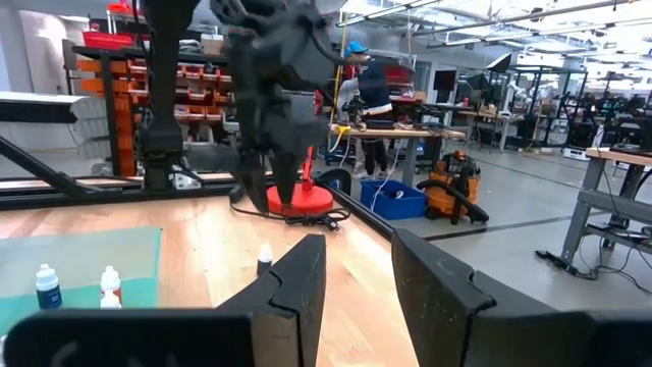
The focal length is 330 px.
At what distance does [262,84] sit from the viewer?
0.364 meters

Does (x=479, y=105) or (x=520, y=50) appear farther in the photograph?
(x=520, y=50)

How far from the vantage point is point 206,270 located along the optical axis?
43.9 centimetres

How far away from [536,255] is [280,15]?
2.589 m

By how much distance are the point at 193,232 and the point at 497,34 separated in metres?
6.165

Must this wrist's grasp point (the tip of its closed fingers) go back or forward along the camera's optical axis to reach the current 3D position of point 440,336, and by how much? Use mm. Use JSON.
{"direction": "back", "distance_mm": 38}

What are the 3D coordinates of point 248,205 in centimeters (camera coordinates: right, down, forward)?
(-16.2, 4.1, 67.4)

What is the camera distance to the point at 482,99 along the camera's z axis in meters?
5.054

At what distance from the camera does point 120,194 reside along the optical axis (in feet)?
2.082

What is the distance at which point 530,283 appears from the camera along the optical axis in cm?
195.4

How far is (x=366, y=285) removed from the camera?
431 mm

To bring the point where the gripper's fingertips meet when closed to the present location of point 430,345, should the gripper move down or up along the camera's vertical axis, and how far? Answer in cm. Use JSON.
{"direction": "down", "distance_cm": 1.9}

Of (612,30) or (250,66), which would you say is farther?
(612,30)

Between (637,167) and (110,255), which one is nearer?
(110,255)

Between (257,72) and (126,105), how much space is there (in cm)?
229.4

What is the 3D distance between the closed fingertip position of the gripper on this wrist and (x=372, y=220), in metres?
0.510

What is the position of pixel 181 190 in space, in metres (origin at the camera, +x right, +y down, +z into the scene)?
(-0.305, 0.010, 0.688)

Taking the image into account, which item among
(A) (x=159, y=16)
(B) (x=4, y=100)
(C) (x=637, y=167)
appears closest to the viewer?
(A) (x=159, y=16)

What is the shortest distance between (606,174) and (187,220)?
270.3 cm

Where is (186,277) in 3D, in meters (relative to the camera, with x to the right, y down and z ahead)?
(-0.179, 0.118, 0.418)

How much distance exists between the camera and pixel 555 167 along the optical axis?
5002 mm

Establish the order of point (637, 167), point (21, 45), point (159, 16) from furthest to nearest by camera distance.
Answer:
point (21, 45)
point (637, 167)
point (159, 16)

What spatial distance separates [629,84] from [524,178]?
2.555 meters

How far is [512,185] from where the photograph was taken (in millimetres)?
4140

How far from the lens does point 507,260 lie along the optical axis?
221.6cm

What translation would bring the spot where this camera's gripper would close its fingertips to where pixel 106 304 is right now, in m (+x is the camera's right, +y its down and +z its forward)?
(-0.215, 0.091, 0.193)

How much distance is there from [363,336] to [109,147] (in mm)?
2637
